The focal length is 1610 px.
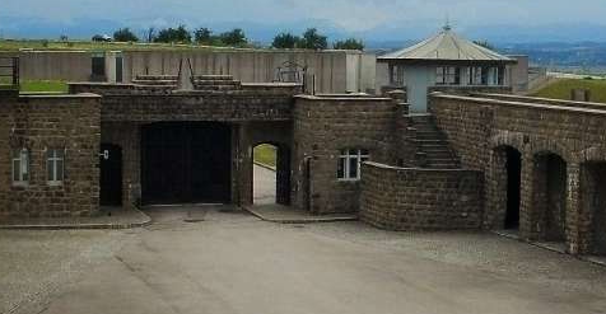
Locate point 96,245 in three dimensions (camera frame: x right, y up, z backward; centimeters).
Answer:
(-432, -187, -3398)

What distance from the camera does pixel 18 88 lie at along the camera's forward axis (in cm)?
3782

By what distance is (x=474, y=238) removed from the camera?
36.1 meters

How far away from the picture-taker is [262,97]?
41379 millimetres

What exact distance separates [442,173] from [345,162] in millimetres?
4186

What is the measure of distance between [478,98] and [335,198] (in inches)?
184

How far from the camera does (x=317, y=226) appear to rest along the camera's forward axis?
126 ft

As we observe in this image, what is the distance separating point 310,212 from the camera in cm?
4066

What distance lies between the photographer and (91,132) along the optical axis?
3859 centimetres

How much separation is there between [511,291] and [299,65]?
33.3m

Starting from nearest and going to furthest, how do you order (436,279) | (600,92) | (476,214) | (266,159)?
(436,279), (476,214), (600,92), (266,159)

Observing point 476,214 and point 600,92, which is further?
point 600,92

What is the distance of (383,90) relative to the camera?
43.4 metres

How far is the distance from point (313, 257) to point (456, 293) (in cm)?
511

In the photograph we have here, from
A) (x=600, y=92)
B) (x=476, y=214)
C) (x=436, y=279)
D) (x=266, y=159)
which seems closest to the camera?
(x=436, y=279)

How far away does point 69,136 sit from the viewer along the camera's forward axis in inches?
1515

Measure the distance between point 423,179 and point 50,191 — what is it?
881 centimetres

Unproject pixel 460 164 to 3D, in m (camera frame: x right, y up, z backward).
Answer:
(3.82, -0.18, -39.10)

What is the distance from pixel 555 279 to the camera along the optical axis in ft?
96.9

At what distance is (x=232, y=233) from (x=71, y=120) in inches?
200

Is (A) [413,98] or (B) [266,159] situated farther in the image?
(B) [266,159]

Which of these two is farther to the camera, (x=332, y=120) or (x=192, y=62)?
(x=192, y=62)

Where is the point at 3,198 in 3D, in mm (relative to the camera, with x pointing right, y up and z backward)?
(-6964, -988, -37996)
